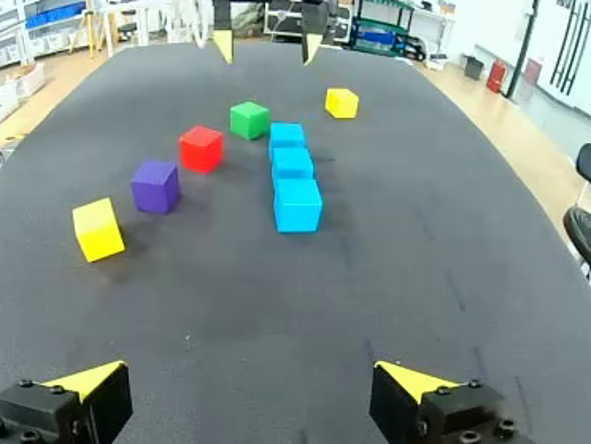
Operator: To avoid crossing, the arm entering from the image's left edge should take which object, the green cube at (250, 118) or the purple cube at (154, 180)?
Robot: the purple cube
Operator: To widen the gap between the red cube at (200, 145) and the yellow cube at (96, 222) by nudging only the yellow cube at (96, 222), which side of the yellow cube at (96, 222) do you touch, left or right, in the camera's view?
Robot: right
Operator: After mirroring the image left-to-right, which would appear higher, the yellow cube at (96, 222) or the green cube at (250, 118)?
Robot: the green cube
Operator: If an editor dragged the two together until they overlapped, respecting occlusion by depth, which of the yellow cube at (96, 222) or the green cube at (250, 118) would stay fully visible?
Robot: the yellow cube
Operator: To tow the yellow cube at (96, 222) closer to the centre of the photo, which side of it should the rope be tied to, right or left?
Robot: right
